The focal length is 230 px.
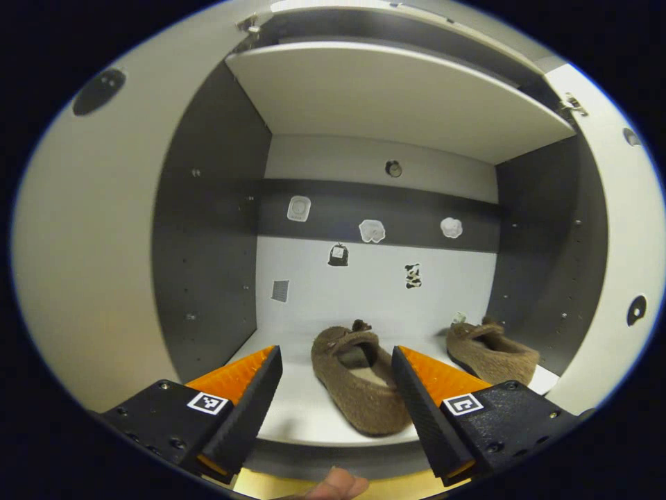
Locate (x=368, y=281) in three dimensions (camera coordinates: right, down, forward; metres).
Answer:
(0.065, 0.065, 0.394)

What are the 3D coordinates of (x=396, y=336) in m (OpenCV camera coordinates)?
(0.128, 0.198, 0.405)

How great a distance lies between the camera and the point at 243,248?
33.1 cm

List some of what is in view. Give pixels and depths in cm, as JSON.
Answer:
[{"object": "square black-and-white coded markers", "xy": [207, 403], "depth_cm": 5.7}, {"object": "white-and-grey shoe cabinet", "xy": [372, 97], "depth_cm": 24.2}]

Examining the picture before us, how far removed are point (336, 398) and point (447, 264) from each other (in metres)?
0.329

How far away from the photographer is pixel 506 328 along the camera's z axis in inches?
12.23

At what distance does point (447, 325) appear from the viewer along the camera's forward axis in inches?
15.76

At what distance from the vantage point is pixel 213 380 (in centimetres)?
8.4

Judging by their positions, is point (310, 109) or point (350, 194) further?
point (350, 194)

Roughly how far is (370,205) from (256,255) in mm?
229

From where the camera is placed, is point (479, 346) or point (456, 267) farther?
point (456, 267)

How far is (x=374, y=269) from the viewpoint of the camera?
39.1cm

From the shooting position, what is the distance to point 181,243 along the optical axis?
0.170m

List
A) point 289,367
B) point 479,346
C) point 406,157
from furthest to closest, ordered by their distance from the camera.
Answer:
point 406,157
point 289,367
point 479,346

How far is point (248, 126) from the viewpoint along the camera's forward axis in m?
0.265

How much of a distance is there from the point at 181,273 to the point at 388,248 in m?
0.322

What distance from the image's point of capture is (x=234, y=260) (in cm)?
30.3

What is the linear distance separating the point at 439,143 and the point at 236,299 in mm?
478
